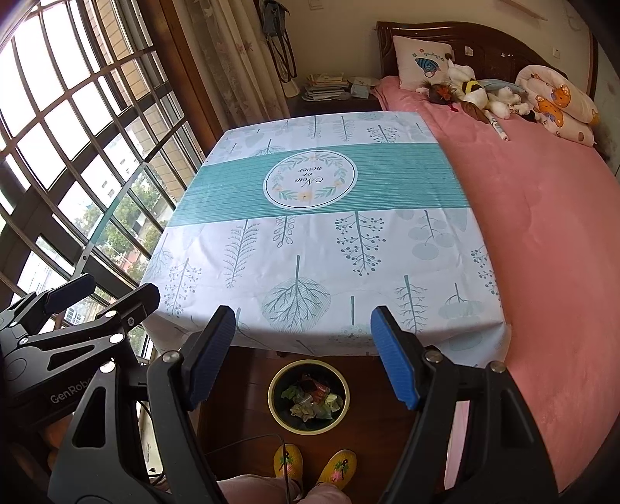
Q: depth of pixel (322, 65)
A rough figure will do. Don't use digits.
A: One hundred twenty-eight centimetres
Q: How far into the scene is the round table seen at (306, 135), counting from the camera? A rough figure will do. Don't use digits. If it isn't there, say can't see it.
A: can't see it
